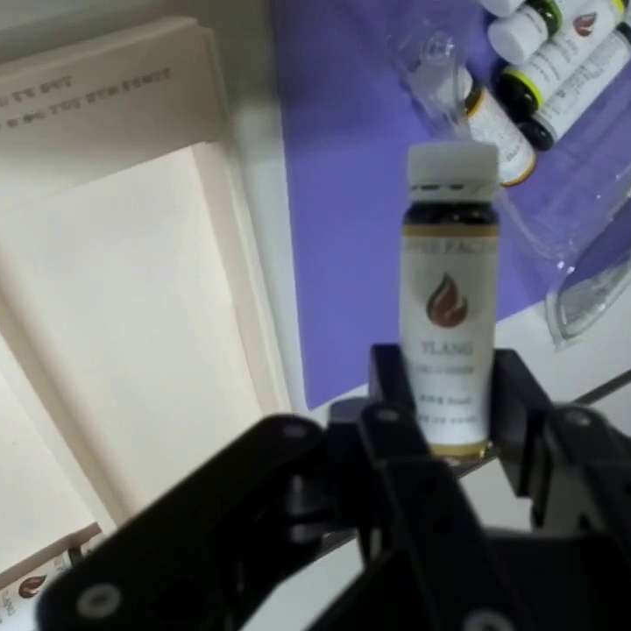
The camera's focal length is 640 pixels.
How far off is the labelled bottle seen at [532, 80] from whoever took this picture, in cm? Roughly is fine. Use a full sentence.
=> The labelled bottle seen at [532, 80] is at a depth of 28 cm.
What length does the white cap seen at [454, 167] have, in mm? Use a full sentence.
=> Physically, the white cap seen at [454, 167] is about 21 mm in length.
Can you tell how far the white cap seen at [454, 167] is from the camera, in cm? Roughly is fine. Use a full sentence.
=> The estimated depth of the white cap seen at [454, 167] from the camera is 15 cm.
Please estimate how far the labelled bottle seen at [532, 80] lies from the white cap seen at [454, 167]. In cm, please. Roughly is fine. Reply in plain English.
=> Straight-line distance, the labelled bottle seen at [532, 80] to the white cap seen at [454, 167]: 15 cm.
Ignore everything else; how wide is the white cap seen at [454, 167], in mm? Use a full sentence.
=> The width of the white cap seen at [454, 167] is 14 mm.
